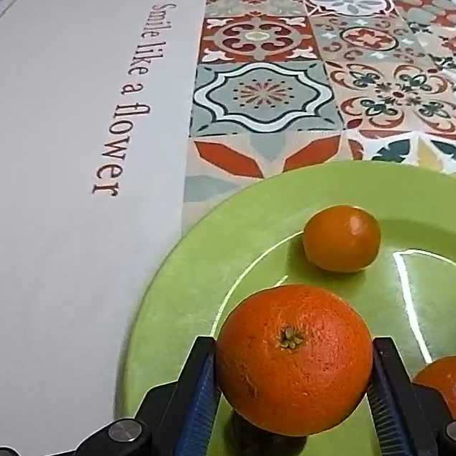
Query: Which way should the small mandarin at column 341, row 239 slide to reach the farther side edge of the photo, right or left?
Result: left
Query: To grab the small mandarin at column 341, row 239, should the gripper move toward the right or left side of the image?
Result: right
Query: Does dragging the green plate at column 450, row 266 rightward take it away from the middle of the image?
Result: yes
Query: Because of the green plate at column 450, row 266, which side of the frame is the safe lane, left or right?
Result: left
